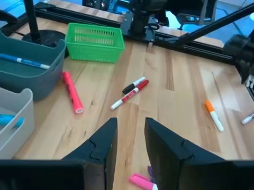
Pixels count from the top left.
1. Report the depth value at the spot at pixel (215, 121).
It's roughly 0.403 m from the lens.
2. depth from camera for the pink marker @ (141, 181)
0.270 m, roughly.
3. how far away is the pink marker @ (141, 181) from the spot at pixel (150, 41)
About 0.447 m.
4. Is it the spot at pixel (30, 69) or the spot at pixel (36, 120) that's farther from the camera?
The spot at pixel (30, 69) is further away.
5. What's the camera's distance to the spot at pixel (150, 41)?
About 0.580 m.
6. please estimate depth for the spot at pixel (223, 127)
Its depth is about 0.404 m.
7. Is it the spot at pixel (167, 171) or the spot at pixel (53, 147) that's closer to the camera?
The spot at pixel (167, 171) is closest.
